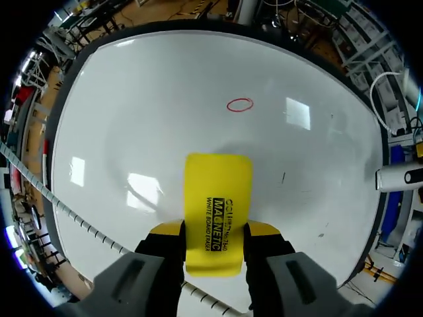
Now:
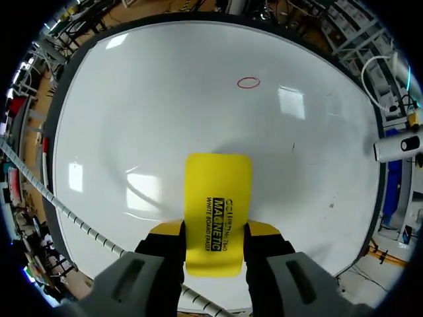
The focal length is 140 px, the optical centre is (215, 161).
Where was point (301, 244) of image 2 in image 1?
hidden
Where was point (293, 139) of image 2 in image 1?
[295, 155]
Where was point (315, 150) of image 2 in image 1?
[317, 167]
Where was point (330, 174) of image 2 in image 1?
[332, 191]
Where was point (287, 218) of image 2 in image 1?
hidden
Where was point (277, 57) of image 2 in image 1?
[284, 65]
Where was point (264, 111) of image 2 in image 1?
[265, 125]
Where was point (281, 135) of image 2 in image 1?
[282, 150]
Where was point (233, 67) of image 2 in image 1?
[236, 76]
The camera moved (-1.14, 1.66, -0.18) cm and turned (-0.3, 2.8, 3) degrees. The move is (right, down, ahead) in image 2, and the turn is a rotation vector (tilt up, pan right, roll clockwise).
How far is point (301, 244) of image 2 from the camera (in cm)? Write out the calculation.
Same point in image 1: hidden, so can't triangulate
Depth ~ 17.0 cm
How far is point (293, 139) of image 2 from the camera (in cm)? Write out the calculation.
Same point in image 1: (295, 155)
Lens distortion: too large to triangulate
Depth ~ 17.2 cm
